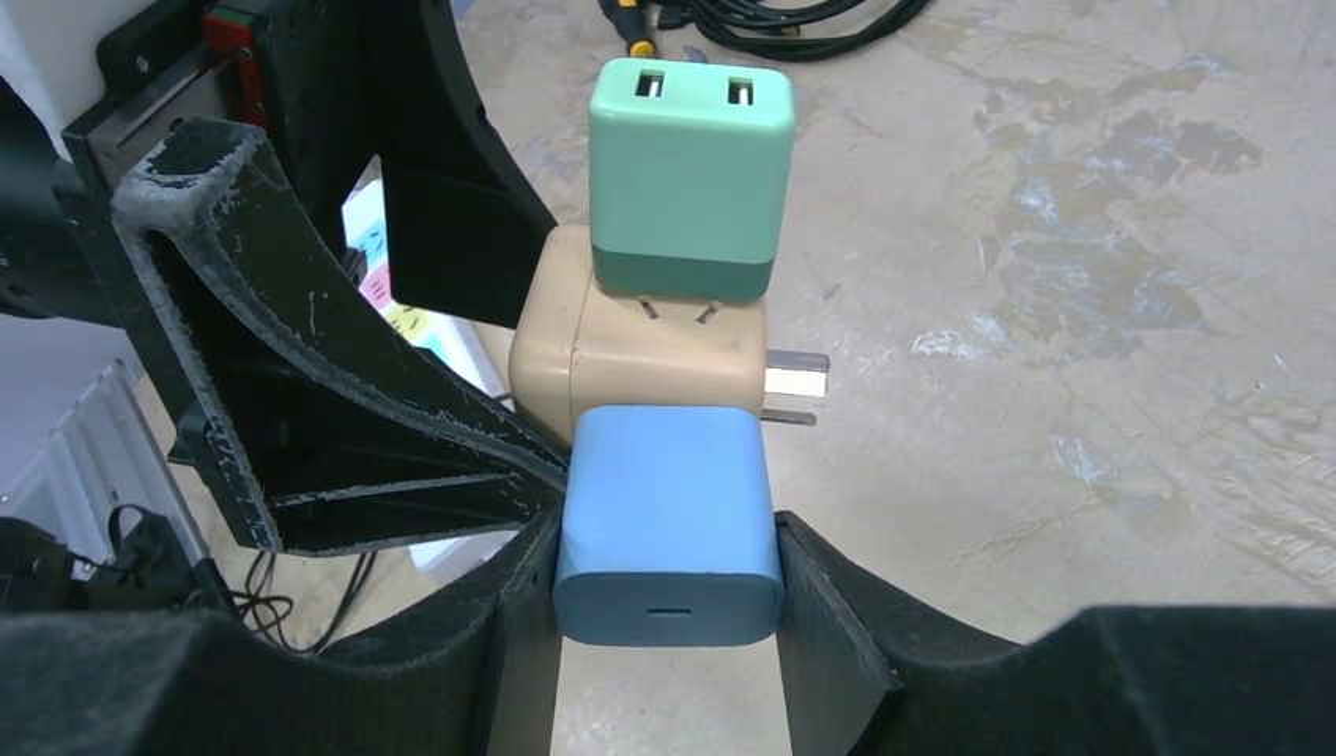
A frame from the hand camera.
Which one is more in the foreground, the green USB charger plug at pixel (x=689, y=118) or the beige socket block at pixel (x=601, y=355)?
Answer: the green USB charger plug
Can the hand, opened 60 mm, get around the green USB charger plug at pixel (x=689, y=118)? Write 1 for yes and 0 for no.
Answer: 1
